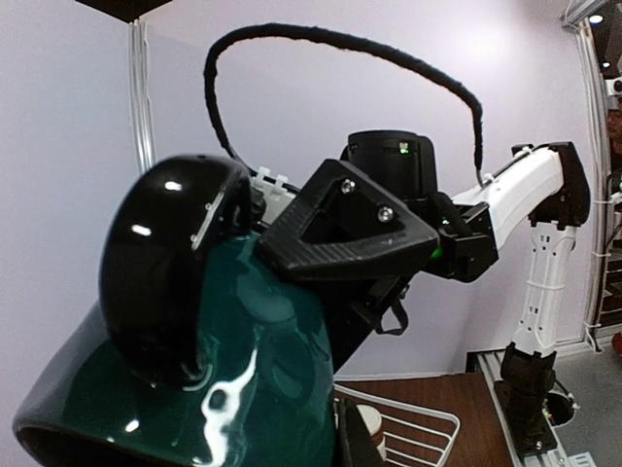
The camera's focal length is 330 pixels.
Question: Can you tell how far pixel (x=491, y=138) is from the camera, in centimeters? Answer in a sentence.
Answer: The camera is separated from pixel (x=491, y=138) by 57 cm.

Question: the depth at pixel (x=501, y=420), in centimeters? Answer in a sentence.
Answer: From the lens, pixel (x=501, y=420) is about 45 cm away.

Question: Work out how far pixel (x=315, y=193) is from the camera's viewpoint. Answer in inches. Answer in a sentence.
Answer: From the lens, pixel (x=315, y=193) is about 5 in away.

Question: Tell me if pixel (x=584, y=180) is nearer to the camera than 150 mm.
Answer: No

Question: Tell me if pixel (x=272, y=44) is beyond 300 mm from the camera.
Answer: Yes

